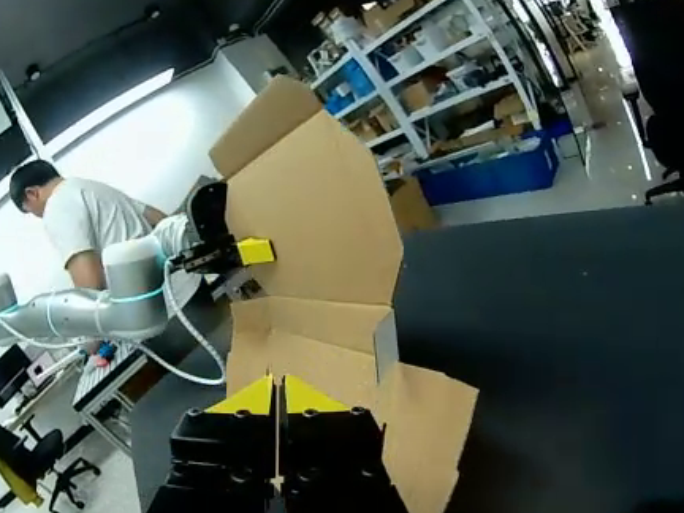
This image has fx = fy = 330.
Straight-line distance, the point at (371, 201) to the box at (317, 262): nine centimetres.
The Euclidean distance from the point at (535, 154) to the point at (461, 472) measures two hundred sixteen centimetres.
The scene depth at the box at (317, 262) is twenty-seven centimetres.
Between the point at (461, 472) and the point at (535, 154), the one that comes first in depth is the point at (461, 472).
The estimated depth of the point at (230, 333) from the camera is seventy-five centimetres.
Relative to the camera, the point at (19, 243) sits at a depth of two hundred two centimetres.
Relative to the camera, the point at (371, 201) sits at a depth of twenty-one centimetres.
